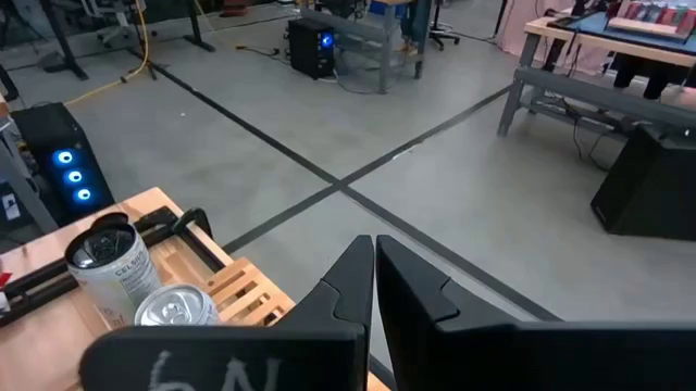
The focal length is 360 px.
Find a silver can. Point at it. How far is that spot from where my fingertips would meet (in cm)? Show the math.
Where the fingertips would meet: at (380, 252), depth ~ 10.9 cm
Silver can: at (179, 305), depth ~ 29.3 cm
Forward = object depth - fingertip depth = 29.3 - 10.9 = 18.4 cm
Right of the fingertips ~ -14.9 cm
Down from the fingertips ~ 7.6 cm
Distance = sqrt(forward**2 + right**2 + down**2) = sqrt(18.4**2 + (-14.9)**2 + 7.6**2) = 24.9 cm
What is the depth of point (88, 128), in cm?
273.8
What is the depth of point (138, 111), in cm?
296.9
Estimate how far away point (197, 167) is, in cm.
235.9
